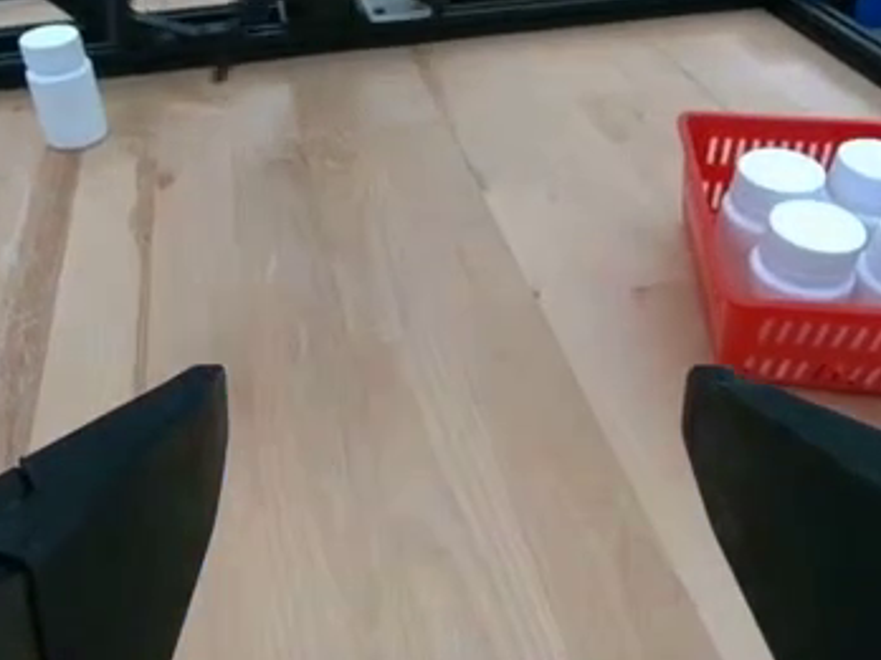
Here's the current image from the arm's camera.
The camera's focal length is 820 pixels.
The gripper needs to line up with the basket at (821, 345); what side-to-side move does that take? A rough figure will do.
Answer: 7 in to the right.
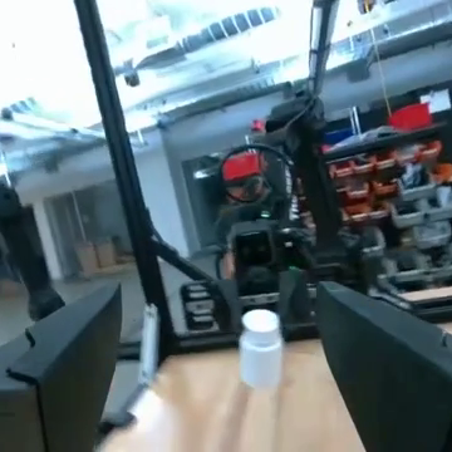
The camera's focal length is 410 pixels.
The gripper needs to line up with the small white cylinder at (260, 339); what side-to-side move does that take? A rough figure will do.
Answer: 3 in to the right.
